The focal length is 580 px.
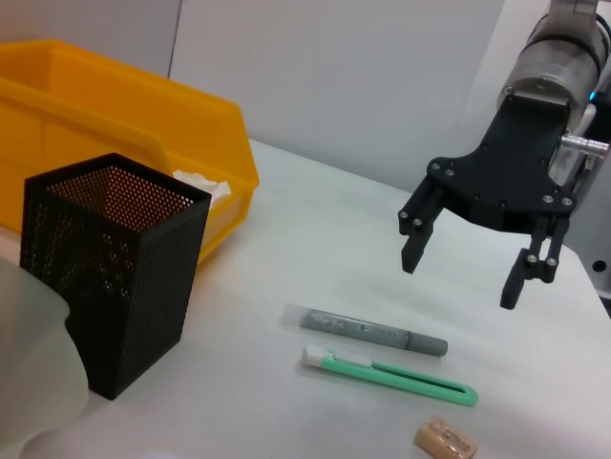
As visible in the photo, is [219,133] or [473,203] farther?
[219,133]

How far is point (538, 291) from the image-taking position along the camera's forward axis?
24.51 inches

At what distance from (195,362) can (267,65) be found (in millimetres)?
518

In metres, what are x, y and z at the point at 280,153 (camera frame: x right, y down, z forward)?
(-0.026, -0.107, 0.798)

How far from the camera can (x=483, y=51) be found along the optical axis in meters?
0.741

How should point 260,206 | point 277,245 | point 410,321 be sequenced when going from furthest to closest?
point 260,206, point 277,245, point 410,321

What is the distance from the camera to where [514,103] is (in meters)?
0.400

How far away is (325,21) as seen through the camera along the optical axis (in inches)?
29.78

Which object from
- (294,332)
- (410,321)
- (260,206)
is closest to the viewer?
(294,332)

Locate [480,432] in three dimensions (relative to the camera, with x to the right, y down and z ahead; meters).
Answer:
(0.121, 0.134, 0.391)

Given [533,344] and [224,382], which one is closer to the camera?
[224,382]

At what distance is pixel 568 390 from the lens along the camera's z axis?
466 mm

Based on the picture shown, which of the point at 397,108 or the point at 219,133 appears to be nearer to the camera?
the point at 219,133

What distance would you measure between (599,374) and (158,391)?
376 millimetres

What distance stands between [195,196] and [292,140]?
0.495 m

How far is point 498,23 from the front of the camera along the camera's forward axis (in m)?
0.736

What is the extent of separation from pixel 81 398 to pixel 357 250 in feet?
1.226

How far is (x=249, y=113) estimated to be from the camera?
82.1cm

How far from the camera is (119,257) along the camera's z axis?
291mm

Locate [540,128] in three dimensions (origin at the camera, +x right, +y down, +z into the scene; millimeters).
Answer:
(157, -67, 381)

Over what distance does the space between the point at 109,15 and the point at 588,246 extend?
183.2 centimetres

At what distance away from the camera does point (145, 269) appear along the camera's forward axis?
0.301m

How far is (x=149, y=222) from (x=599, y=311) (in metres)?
0.491
